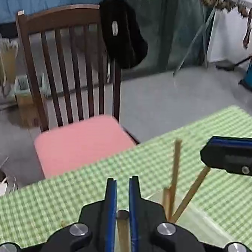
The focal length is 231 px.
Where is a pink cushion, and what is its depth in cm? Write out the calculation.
Location: (82, 145)
Endpoints: (38, 157), (125, 129)
Size in the image = sqrt((125 - 38)^2 + (157 - 129)^2) = 91 px
Physical size: about 37.1 cm
Distance = focal length * physical size / size in the image = 231 * 37.1 / 91 = 94.2 cm
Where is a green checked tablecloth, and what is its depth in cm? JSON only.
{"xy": [11, 212], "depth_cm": 38.3}
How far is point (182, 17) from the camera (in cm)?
210.7
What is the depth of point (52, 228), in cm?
37.0
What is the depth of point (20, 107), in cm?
152.1
